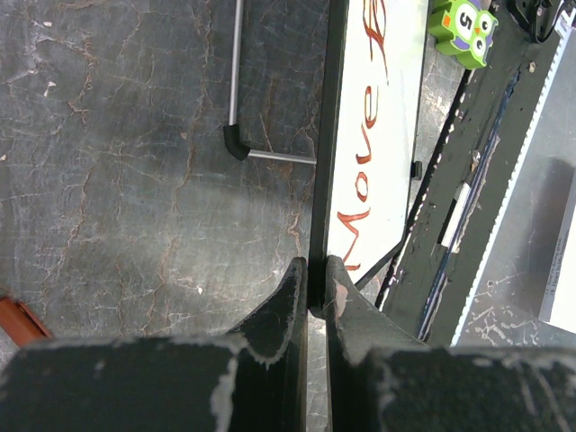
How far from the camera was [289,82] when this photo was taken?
288 millimetres

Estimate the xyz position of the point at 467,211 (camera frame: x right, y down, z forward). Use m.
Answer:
(0.189, -0.005, 0.393)

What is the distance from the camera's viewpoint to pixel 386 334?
0.249ft

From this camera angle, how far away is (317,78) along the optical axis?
0.977ft

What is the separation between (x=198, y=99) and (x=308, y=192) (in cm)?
10.5

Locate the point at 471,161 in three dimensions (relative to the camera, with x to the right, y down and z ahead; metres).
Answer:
(0.191, -0.057, 0.389)

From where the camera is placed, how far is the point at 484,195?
400 millimetres

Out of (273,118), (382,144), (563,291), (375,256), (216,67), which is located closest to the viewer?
(382,144)

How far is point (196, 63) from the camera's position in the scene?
0.26 m

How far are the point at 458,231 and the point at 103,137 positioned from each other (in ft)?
1.08

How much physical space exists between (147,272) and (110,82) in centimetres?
11.9

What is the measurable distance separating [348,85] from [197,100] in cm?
15.2

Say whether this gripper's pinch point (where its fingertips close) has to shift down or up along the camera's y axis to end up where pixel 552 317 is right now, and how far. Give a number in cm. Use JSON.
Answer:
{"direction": "down", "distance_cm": 10.8}

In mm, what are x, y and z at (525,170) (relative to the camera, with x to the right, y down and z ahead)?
(279, -54, 432)

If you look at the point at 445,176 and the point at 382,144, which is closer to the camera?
the point at 382,144

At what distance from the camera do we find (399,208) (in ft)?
0.91

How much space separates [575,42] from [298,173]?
0.42 meters

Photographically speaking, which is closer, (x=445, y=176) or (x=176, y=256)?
(x=176, y=256)

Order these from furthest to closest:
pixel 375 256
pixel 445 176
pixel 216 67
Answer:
pixel 445 176
pixel 216 67
pixel 375 256

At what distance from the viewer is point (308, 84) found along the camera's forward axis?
295 millimetres

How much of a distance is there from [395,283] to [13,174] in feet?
0.98

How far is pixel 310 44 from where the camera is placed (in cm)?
29.2

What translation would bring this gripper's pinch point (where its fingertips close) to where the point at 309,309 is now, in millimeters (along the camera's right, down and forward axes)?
(-6, 4, -55)

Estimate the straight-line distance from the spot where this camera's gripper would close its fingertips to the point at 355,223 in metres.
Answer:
0.03

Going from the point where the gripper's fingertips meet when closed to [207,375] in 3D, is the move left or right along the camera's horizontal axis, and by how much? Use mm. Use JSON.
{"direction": "left", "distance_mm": 18}

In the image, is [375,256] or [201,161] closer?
[375,256]

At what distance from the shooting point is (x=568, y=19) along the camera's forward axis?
17.11 inches
